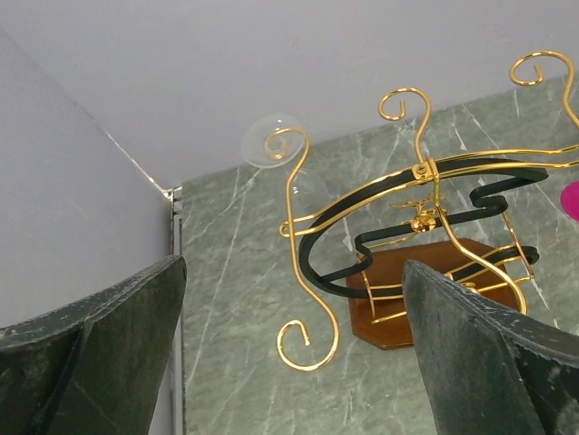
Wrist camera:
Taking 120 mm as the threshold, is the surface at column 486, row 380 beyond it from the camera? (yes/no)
No

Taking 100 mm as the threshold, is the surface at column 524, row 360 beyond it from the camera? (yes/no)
No

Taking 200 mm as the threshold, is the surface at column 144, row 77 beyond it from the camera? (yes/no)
Yes

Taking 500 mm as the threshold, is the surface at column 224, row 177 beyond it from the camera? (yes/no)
Yes

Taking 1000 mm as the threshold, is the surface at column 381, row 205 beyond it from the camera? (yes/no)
No

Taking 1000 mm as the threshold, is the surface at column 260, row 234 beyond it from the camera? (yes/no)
No

